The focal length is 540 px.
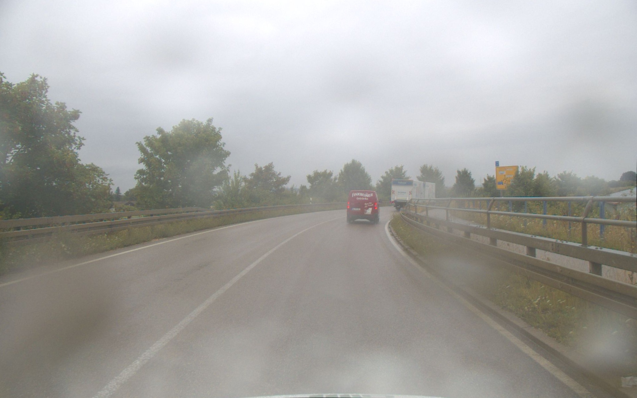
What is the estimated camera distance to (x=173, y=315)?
6.86 m

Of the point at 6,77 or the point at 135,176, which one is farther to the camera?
the point at 135,176

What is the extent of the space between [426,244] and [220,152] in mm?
20217

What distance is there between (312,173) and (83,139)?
50.0 meters

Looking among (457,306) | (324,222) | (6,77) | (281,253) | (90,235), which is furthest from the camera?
(324,222)

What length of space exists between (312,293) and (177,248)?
7.58 meters

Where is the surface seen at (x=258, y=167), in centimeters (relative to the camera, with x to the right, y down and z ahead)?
(-623, -258, 5148)

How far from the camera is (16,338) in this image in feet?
18.2

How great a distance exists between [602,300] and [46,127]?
1714cm

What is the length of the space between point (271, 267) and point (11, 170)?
953 cm

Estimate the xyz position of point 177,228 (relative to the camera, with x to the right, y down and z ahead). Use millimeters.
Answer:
(-5395, 1139, 19804)

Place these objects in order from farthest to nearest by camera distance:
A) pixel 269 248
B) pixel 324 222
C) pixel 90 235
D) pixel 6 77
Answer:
pixel 324 222
pixel 6 77
pixel 269 248
pixel 90 235

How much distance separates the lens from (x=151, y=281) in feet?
31.0

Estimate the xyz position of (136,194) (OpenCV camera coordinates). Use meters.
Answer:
(-11.02, -0.06, 31.54)

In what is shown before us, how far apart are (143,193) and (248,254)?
19862 millimetres

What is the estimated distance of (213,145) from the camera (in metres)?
31.8

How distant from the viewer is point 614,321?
5.50 m

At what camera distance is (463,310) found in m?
7.42

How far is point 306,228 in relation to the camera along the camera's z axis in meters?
25.3

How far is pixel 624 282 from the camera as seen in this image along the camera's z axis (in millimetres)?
5447

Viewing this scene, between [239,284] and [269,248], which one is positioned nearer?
[239,284]

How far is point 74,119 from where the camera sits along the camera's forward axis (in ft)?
60.7
